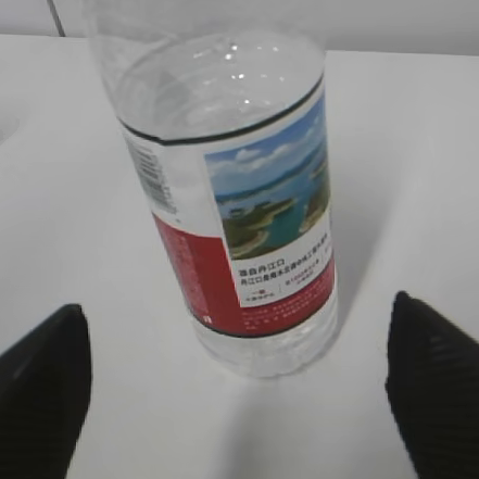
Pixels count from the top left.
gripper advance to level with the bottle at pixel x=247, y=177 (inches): 1.6
